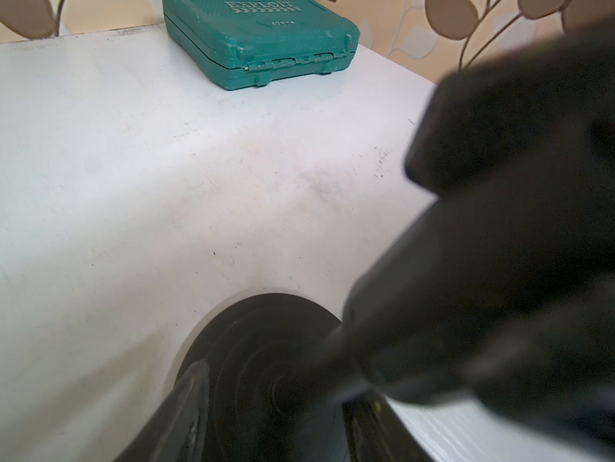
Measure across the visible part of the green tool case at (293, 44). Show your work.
Physical span ≈ 25.5 cm
Edges: (180, 44), (357, 44)
Span in the image = 357 − 180 = 177 px
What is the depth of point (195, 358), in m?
0.140
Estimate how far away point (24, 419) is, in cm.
12.3
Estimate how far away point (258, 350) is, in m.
0.146
